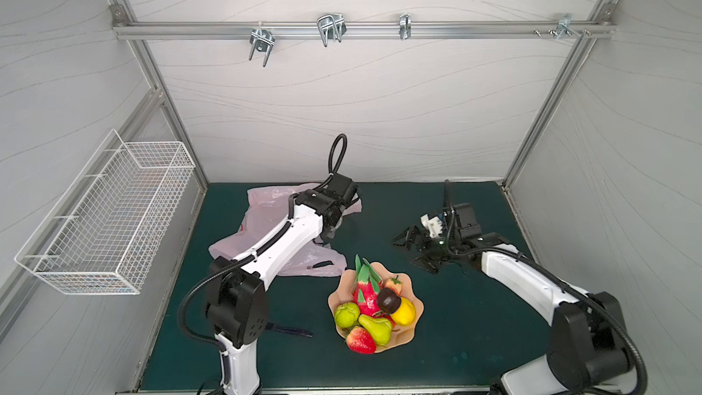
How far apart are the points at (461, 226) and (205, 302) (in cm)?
52.7
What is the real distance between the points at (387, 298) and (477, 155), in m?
0.70
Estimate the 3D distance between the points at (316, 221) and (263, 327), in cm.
20.6
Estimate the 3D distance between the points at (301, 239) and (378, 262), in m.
0.41
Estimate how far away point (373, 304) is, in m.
0.85
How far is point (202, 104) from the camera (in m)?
1.01
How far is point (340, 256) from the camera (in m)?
0.93
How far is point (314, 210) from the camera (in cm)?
61.2
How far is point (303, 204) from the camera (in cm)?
62.2
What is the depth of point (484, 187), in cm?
125.9
